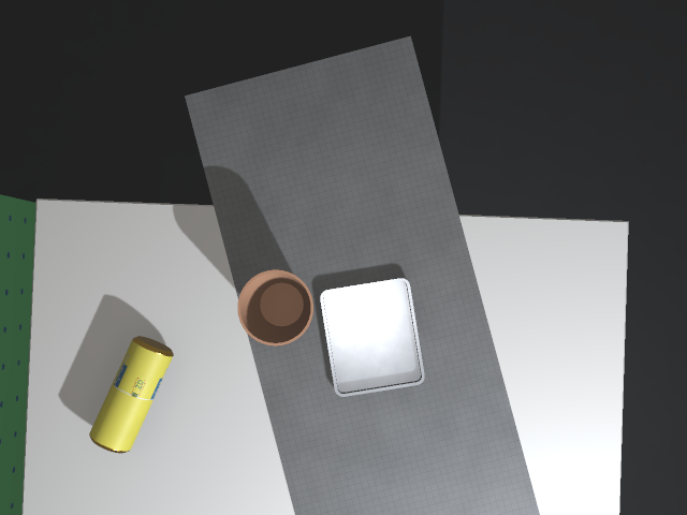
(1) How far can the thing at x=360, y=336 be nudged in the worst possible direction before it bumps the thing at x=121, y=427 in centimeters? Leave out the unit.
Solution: 18.7
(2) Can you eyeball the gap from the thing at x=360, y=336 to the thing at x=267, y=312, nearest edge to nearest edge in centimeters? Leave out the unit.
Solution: 1.6
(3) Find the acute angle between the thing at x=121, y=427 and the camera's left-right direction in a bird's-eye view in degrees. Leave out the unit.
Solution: 66
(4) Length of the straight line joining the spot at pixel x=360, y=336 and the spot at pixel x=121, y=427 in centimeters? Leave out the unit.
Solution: 30.5
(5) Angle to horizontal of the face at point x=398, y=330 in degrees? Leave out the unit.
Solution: 0
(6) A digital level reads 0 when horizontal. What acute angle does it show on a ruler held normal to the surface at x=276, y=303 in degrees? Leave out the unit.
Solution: 90
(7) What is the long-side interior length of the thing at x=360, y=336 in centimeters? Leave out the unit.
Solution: 12.6
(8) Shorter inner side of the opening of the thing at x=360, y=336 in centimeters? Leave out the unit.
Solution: 10.5
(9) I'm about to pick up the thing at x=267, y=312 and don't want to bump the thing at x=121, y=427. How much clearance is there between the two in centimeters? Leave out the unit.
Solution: 10.9
